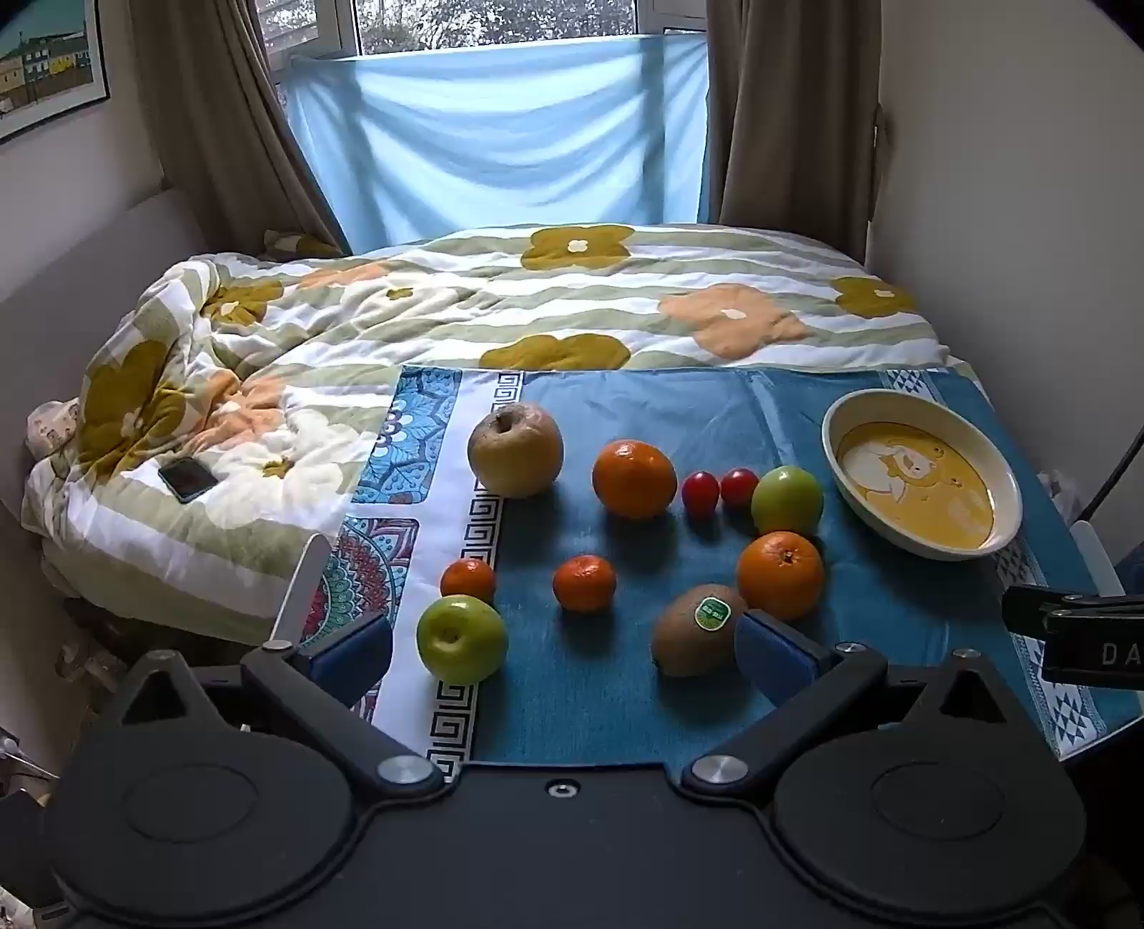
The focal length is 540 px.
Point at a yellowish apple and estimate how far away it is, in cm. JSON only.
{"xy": [515, 450], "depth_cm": 38.1}
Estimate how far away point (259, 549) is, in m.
0.648
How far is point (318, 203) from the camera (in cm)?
143.1
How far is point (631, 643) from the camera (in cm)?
32.9
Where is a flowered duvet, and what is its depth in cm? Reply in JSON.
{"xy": [501, 307], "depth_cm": 106.9}
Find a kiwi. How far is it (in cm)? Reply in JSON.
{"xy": [692, 629], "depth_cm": 29.3}
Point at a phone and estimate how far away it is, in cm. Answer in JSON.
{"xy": [188, 479], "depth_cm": 75.5}
